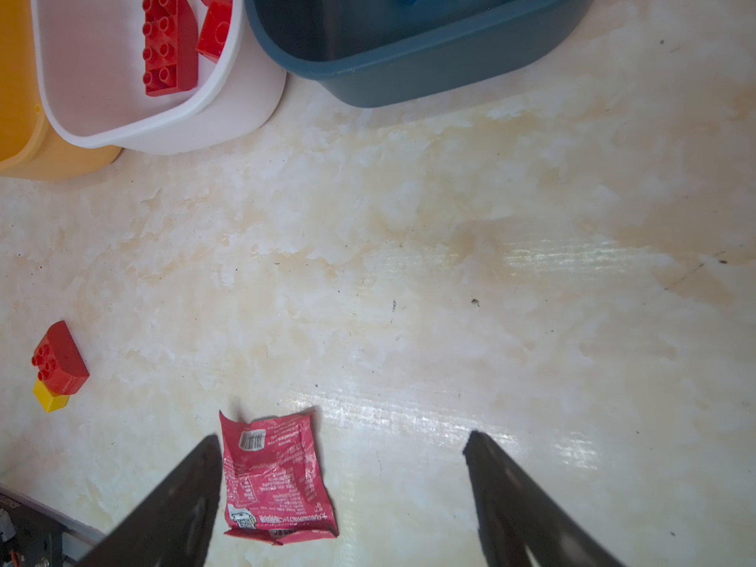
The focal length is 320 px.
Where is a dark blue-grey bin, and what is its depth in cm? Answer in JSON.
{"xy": [388, 52], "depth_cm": 12.2}
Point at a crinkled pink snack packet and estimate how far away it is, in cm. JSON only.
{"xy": [278, 502], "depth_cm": 20.9}
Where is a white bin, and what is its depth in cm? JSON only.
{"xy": [89, 40], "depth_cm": 23.2}
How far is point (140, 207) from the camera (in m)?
0.277
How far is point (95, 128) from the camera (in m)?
0.220
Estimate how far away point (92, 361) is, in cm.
30.9
